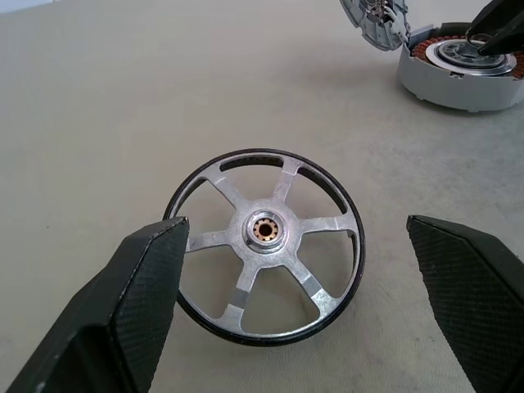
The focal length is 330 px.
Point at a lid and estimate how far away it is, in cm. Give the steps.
Pixel: (381, 18)
Edge pixels: (354, 25), (408, 25)
Size in pixels = 408 - 354 = 54 px
Real size ≈ 3.1 cm
Distance from the camera = focal length * real size / size in pixels = 330 * 3.1 / 54 = 18.9 cm
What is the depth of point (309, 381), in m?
0.096
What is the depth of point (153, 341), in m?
0.068
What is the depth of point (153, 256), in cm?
7.0
